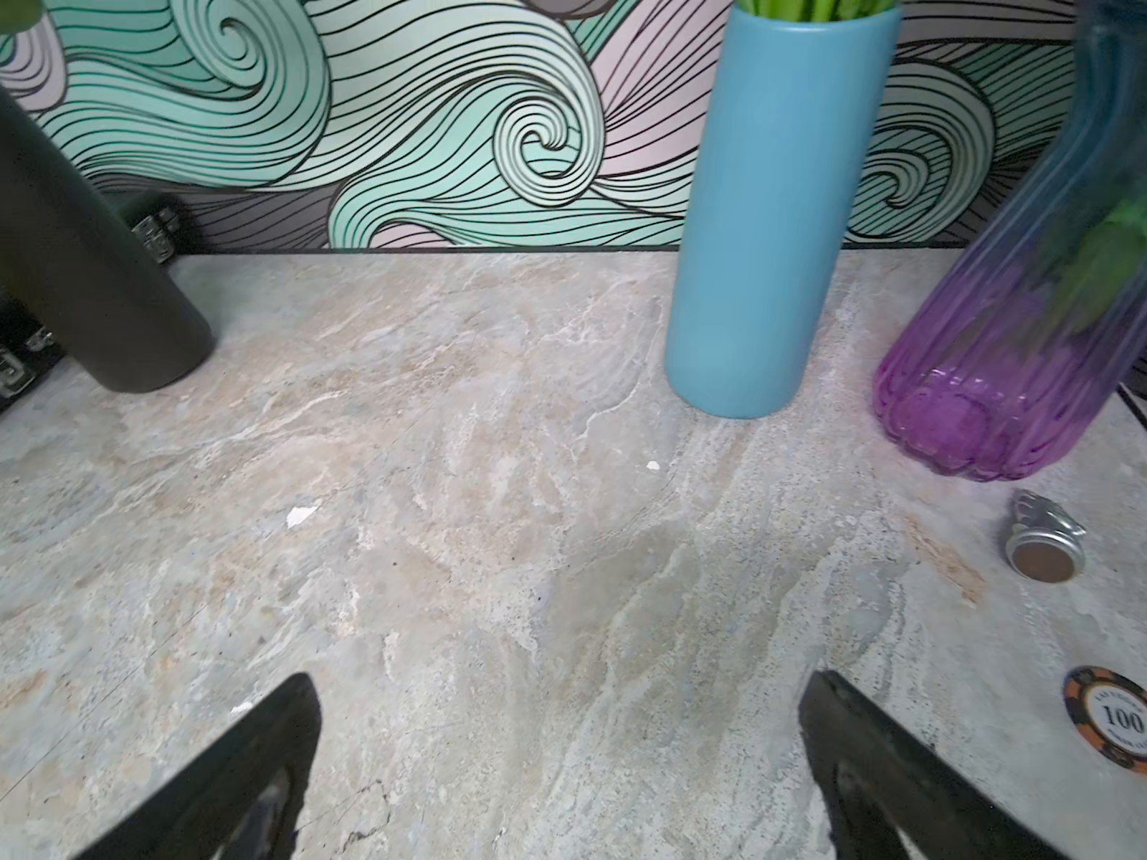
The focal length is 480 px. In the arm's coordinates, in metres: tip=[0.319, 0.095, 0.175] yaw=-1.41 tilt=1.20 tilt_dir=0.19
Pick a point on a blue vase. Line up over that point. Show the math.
Blue vase: pixel (800, 76)
Where the gripper would land: (584, 815)
Error right in the image ≈ 0.110 m
Error up in the image ≈ 0.223 m
Image right, in the arm's axes = (cos(yaw), sin(yaw)) = (cos(-1.41), sin(-1.41)) = (0.160, -0.987)
Image up, in the arm's axes = (-sin(yaw), cos(yaw)) = (0.987, 0.160)
Move = error right · image right + error up · image up = 0.110 · (0.160, -0.987) + 0.223 · (0.987, 0.160) = (0.238, -0.073) m
Goal = tip + move = (0.319, 0.095) + (0.238, -0.073) = (0.557, 0.022) m
Distance to move = √(0.238² + (-0.073)²) = 0.249 m
Already lined up (within 0.02 m)? 0.249 ≥ 0.02, so no
